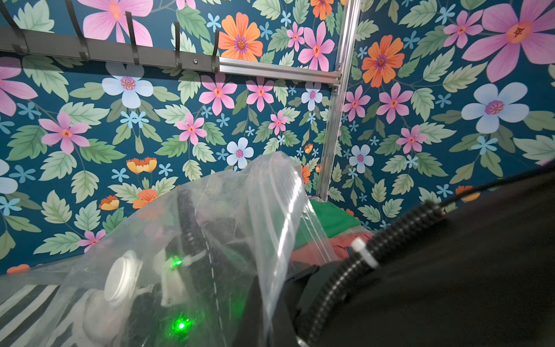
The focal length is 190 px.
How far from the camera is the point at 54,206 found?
40.0cm

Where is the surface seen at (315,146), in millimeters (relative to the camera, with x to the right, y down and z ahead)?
(163, -94, 680)

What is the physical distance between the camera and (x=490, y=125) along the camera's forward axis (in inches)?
14.80

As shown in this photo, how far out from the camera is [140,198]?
18.75 inches

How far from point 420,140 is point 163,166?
638 millimetres

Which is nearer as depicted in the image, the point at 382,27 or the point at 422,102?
the point at 422,102

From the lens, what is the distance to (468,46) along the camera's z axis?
38.4 cm

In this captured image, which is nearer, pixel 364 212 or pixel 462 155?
pixel 462 155

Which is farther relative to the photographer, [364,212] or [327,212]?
[364,212]

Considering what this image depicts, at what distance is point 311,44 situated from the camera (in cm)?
55.3

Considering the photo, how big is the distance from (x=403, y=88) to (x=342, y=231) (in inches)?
15.04

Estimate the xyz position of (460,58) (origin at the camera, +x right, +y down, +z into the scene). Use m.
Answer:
(0.394, -0.224, 0.396)

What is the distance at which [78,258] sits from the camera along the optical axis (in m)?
0.43

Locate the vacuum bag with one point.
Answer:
(270, 210)

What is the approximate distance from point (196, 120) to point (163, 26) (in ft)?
0.60

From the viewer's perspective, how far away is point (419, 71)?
1.494ft

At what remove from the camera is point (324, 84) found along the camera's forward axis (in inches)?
24.24

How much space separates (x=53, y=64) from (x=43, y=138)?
0.13 metres
